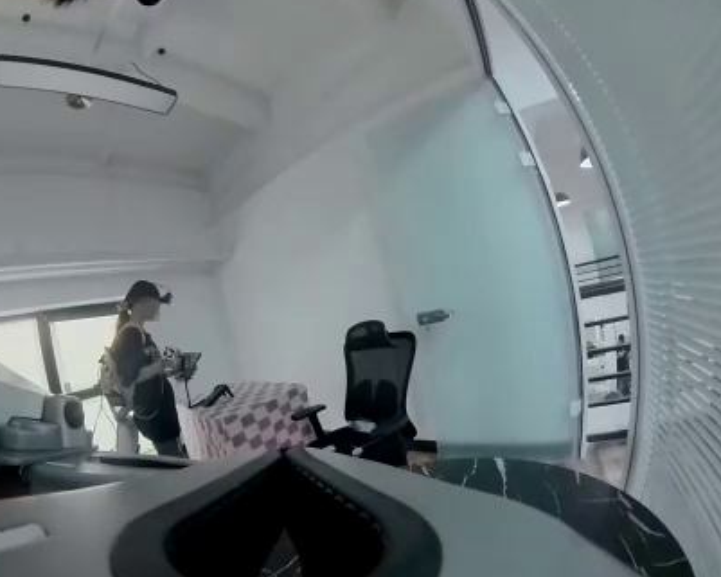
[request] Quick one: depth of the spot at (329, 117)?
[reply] 2.14 m
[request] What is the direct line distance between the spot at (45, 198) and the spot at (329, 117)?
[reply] 2.82 m
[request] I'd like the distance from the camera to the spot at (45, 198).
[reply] 1.46 m
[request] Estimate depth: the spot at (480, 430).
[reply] 1.64 m
